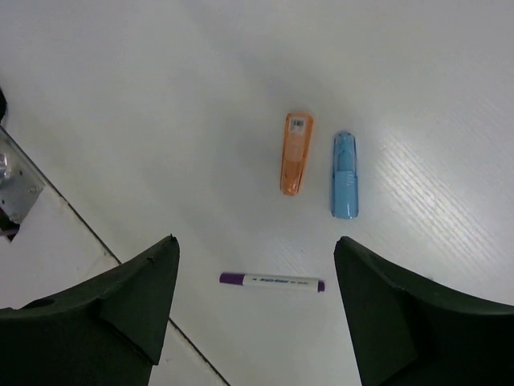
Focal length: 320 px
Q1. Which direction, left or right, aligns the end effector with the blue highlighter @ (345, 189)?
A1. Right.

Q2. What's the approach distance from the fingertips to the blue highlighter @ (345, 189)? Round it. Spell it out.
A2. Thirteen centimetres.

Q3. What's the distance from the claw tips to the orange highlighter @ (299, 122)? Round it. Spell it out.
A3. Nineteen centimetres.

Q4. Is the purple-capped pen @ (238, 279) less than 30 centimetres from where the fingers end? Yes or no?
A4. Yes.

